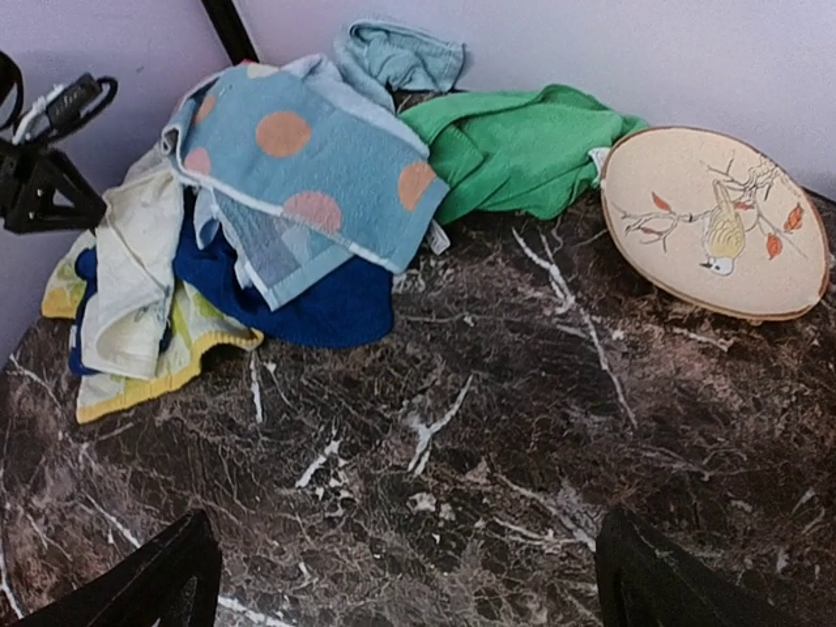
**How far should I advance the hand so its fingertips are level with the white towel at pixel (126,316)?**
21.5 centimetres

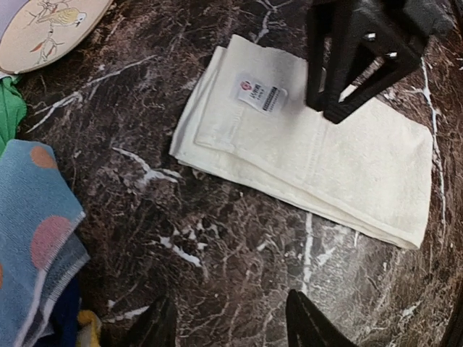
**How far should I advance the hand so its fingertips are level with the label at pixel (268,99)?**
15.0 centimetres

